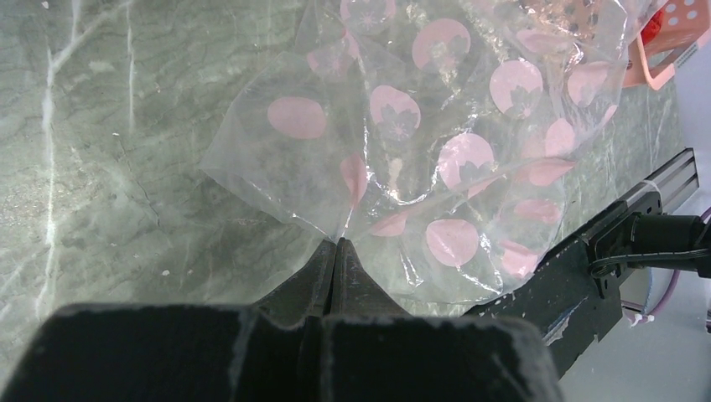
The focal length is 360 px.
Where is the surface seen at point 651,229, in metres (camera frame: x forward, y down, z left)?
(0.406, 0.030, -0.337)

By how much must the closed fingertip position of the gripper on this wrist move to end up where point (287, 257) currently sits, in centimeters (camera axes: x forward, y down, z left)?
(5.9, 1.4, 3.3)

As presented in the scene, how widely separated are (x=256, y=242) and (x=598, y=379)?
0.42 m

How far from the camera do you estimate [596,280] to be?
39.5cm

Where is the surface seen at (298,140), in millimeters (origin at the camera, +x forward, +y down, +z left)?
(213, -37, 33)

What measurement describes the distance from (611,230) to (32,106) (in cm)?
50.3

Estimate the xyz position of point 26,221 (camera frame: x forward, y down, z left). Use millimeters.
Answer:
(147, 7, 135)

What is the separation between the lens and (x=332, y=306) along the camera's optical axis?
0.274 feet

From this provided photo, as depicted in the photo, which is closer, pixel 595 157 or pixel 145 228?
pixel 145 228

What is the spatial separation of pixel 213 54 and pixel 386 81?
4.40 inches

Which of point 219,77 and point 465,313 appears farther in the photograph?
point 465,313

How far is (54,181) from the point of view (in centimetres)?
15.2

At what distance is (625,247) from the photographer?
41.9cm

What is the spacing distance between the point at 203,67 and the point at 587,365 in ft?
1.50

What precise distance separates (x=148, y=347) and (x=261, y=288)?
17.5 centimetres

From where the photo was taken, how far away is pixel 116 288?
16.3 cm

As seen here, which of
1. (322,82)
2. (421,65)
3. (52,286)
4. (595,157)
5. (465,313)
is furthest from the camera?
(595,157)

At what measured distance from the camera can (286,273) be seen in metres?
0.21

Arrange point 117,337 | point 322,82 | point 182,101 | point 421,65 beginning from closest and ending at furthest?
point 117,337, point 182,101, point 322,82, point 421,65

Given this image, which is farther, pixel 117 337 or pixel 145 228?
pixel 145 228

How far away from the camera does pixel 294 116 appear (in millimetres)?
212

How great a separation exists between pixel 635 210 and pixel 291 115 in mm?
455

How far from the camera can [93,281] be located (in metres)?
0.16

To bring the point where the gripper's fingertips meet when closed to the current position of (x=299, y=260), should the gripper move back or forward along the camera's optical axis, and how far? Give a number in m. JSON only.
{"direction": "forward", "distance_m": 0.063}

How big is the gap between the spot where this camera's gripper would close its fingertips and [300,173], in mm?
76

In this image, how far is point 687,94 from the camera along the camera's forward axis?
57.0cm

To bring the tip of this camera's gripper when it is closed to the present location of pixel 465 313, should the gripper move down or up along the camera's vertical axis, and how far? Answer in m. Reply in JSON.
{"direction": "down", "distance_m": 0.071}
